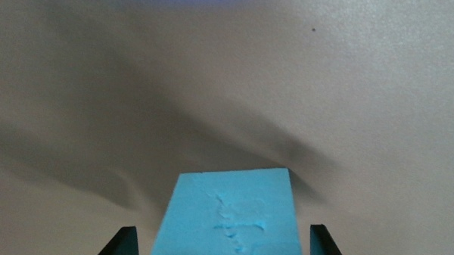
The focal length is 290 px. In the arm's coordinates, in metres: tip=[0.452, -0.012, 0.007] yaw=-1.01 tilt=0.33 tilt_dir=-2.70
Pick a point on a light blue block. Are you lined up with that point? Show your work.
Light blue block: at (228, 247)
Spot straight below the gripper: (226, 214)
Offset right in the picture: about 0.007 m
Offset up in the picture: about 0.031 m, ignoring height (the point only appears below the landing spot because of the viewpoint)
Picture right, in the arm's axes = (cos(yaw), sin(yaw)) = (cos(-1.01), sin(-1.01)) = (0.532, -0.847)
Picture up, in the arm's axes = (-sin(yaw), cos(yaw)) = (0.847, 0.532)
Move = offset right * picture right + offset up * picture up = 0.007 * (0.532, -0.847) + 0.031 * (0.847, 0.532) = (0.030, 0.011) m
Goal = tip + move = (0.452, -0.012) + (0.030, 0.011) = (0.482, -0.001) m
Length of the move = sqrt(0.030^2 + 0.011^2) = 0.032 m
Lined up (within 0.02 m)? 0.032 >= 0.02, so no
